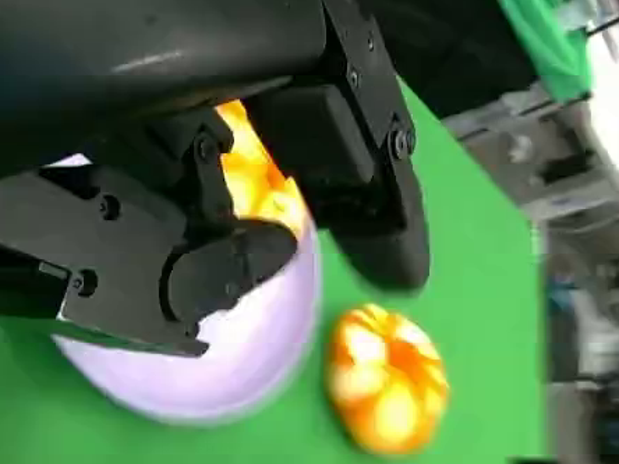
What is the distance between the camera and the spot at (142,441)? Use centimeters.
29.0 cm.

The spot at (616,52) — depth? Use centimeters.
149.5 cm.

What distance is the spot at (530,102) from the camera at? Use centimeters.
103.0 cm.

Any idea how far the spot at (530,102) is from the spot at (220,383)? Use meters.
0.916 m.

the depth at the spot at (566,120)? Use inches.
138.7 in.

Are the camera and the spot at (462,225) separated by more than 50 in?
No.

